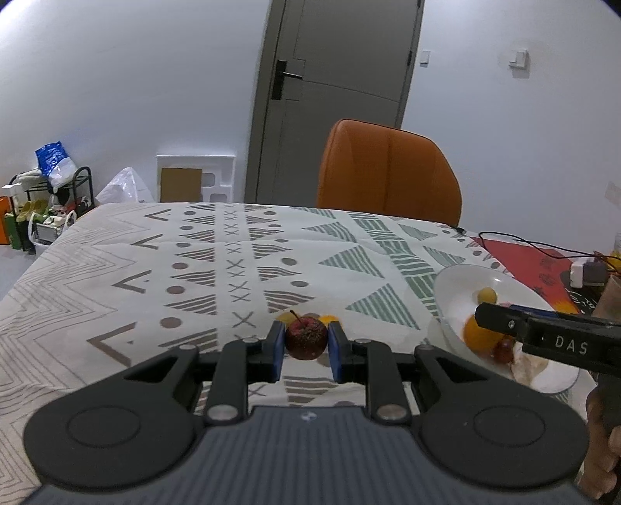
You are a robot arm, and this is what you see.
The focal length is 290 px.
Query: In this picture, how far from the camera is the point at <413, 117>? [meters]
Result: 1.487 meters.
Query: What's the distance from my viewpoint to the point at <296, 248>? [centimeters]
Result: 36.8 centimeters.
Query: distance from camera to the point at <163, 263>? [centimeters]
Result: 29.6 centimeters.
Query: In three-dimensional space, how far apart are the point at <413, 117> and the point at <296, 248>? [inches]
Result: 60.4 inches.
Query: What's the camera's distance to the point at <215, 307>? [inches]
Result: 9.8 inches.
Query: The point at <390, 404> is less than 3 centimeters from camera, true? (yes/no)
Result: No.
